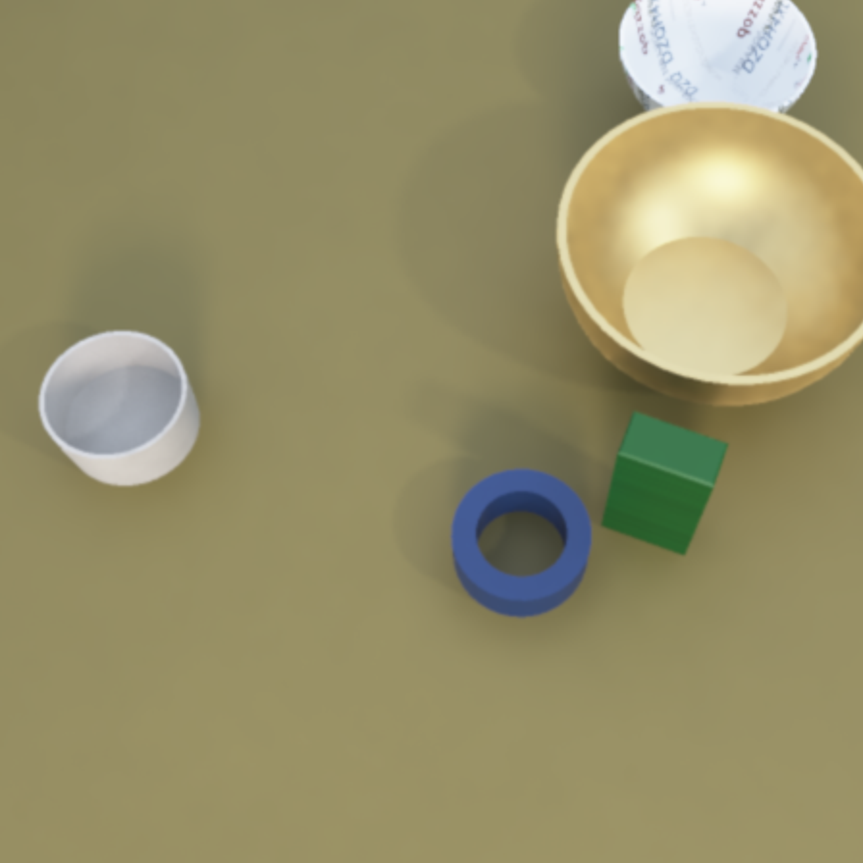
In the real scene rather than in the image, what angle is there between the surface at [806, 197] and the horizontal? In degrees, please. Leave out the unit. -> 63
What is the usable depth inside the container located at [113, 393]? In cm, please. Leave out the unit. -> 2.1
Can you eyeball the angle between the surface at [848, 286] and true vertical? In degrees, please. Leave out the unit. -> 30
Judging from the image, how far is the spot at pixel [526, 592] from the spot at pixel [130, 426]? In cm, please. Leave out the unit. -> 16.3
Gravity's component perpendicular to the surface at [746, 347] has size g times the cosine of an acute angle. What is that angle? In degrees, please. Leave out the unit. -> 0
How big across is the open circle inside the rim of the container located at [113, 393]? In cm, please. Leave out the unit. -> 4.8
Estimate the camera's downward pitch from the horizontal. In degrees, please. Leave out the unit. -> 64
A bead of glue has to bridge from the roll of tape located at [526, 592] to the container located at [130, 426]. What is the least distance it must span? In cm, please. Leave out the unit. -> 10.4
